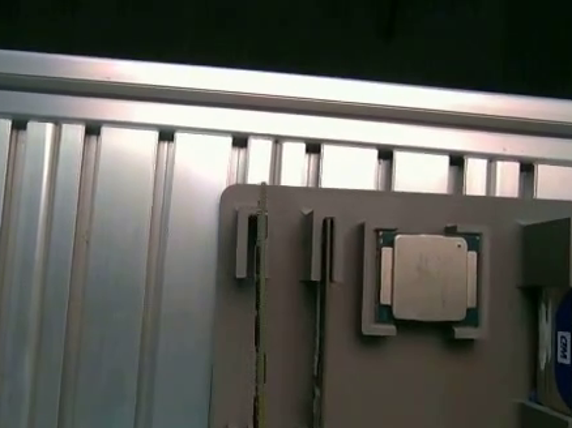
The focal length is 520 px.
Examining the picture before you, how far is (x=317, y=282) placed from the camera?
0.258 metres

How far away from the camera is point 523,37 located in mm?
1267

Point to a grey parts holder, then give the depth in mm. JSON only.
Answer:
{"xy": [406, 392], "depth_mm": 266}

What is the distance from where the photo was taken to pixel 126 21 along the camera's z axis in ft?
3.724

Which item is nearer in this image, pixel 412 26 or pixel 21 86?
pixel 21 86

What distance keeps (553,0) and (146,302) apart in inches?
53.36

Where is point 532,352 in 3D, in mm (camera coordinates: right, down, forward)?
(129, 74, 278)

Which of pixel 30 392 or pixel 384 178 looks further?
pixel 384 178

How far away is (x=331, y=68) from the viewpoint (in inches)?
46.59

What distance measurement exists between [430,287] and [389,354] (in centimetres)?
4.0

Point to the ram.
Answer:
(264, 325)

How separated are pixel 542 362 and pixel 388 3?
111.4 centimetres

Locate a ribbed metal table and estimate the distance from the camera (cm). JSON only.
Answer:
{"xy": [55, 325], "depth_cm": 25.4}

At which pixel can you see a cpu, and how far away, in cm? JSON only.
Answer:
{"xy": [431, 278], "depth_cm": 26.2}

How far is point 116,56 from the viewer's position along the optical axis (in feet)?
3.673

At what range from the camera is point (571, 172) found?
0.303m

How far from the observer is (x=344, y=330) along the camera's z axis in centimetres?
26.5

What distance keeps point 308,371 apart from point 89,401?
0.115m

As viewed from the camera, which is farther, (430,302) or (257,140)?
(257,140)

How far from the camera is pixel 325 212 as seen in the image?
0.252 meters

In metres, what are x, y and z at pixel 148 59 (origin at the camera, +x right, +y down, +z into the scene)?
(-0.303, -0.339, 1.130)
